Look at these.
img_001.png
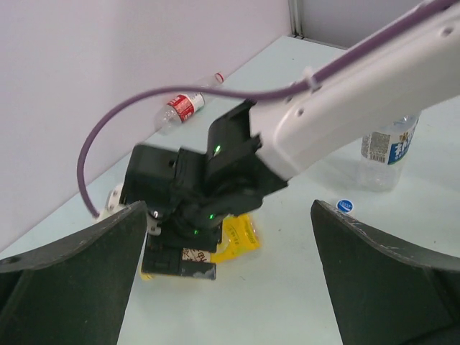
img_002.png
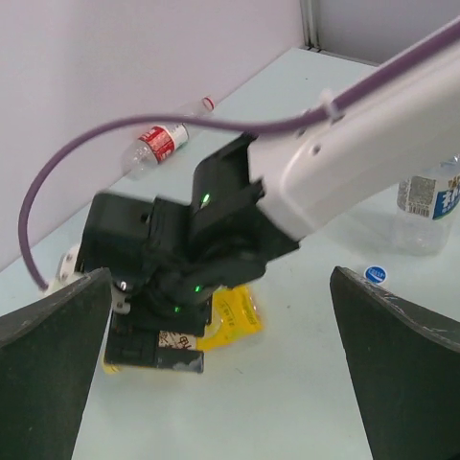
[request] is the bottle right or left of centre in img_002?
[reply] right
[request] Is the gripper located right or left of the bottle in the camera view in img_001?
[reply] left
